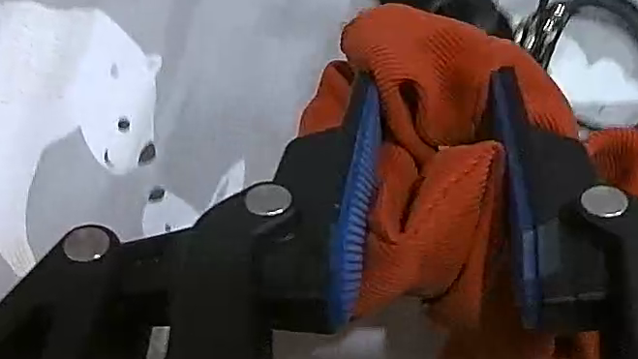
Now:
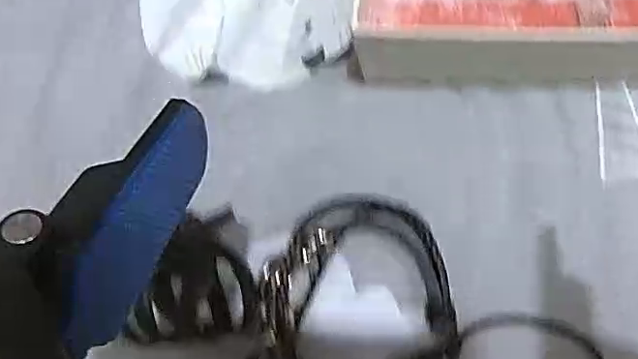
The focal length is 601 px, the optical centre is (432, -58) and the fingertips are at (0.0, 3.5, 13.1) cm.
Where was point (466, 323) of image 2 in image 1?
out of view
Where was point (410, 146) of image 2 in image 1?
out of view
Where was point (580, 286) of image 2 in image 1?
out of view
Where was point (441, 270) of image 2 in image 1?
out of view
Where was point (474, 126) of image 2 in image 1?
out of view
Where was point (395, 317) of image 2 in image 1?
[624, 84]
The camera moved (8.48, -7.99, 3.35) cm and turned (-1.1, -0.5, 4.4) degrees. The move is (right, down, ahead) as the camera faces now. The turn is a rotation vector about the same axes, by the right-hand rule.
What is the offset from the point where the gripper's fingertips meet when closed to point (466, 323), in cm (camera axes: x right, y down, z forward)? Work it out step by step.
Match in image 1: out of view, so can't triangulate
Depth ≈ 16.2 cm
Right of the camera ≈ 1.1 cm
Down from the camera ≈ 12.1 cm
From the fingertips = (right, down, depth) - fingertips = (1.1, 12.1, 16.2) - (0.0, 3.5, 13.1) = (1.1, 8.6, 3.1) cm
Between the fingers? no
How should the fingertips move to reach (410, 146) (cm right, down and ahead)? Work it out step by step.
Match in image 1: out of view, so can't triangulate
Depth ≈ 21.1 cm
Right of the camera ≈ -0.8 cm
Down from the camera ≈ 7.5 cm
From the fingertips = (right, down, depth) - fingertips = (-0.8, 7.5, 21.1) - (0.0, 3.5, 13.1) = (-0.8, 4.0, 8.0) cm
Between the fingers? no
